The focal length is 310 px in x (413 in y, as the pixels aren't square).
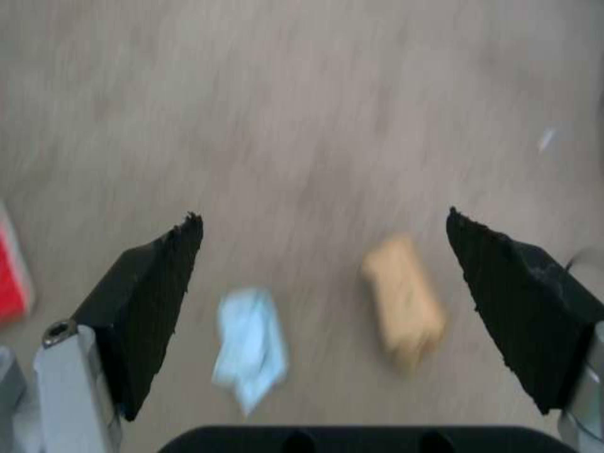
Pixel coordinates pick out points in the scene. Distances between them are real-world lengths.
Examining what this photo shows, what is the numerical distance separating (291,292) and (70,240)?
37.9 cm

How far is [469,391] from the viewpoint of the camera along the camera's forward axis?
0.526 metres

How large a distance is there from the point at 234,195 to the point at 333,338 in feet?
0.920

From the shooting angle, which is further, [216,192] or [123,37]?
[123,37]

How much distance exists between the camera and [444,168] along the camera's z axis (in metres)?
0.732

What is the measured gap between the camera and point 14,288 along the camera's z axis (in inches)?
17.54

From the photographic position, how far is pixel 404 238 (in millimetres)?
635

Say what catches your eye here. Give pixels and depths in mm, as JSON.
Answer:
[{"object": "mask", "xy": [252, 346], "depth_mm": 476}]

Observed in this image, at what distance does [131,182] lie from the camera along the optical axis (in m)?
0.575

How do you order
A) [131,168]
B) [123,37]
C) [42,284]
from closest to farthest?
[42,284] < [131,168] < [123,37]

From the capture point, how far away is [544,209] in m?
0.712

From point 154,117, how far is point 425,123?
573 mm

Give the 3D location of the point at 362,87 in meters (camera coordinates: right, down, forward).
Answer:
(0.118, -0.213, 0.627)

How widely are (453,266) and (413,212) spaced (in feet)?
0.384

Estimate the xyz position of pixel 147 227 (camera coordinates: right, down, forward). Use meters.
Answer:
(-0.282, 0.002, 0.543)

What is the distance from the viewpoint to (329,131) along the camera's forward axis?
727 mm

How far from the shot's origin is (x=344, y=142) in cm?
72.2
